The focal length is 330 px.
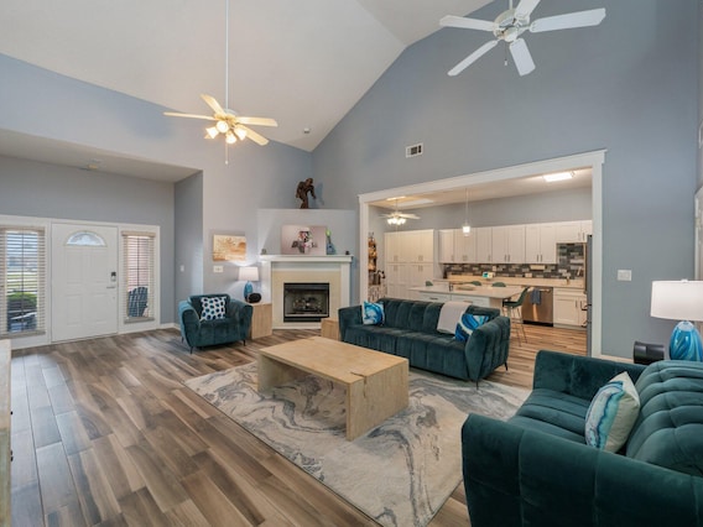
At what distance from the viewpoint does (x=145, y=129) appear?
527 centimetres

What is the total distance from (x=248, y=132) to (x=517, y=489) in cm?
406

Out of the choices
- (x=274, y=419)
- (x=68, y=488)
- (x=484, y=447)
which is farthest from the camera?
(x=274, y=419)

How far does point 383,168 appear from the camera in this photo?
6.14 meters

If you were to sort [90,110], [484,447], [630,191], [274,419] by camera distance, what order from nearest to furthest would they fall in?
[484,447]
[274,419]
[630,191]
[90,110]

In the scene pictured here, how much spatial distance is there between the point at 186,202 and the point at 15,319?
3.17m

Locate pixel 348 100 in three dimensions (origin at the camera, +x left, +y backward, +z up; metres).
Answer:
(0.06, -6.49, 3.18)

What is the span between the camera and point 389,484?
6.78 ft

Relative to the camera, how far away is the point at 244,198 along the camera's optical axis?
654 centimetres

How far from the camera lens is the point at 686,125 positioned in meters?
3.31

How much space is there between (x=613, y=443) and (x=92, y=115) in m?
6.55

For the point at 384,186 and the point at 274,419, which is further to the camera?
the point at 384,186

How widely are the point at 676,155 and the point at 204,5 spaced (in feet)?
18.6

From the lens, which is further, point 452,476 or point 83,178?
point 83,178

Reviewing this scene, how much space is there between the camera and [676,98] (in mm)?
3358

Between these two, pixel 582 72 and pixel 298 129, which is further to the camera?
pixel 298 129

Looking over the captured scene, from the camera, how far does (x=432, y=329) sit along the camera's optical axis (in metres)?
4.32

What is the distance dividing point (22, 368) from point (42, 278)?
5.85 ft

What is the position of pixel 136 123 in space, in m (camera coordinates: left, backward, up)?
(3.33, -5.17, 2.18)

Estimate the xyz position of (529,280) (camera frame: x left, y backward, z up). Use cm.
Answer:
(-403, -750, -38)

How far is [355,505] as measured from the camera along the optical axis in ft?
6.24

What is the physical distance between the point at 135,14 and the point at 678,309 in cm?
620

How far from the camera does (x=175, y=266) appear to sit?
688 centimetres
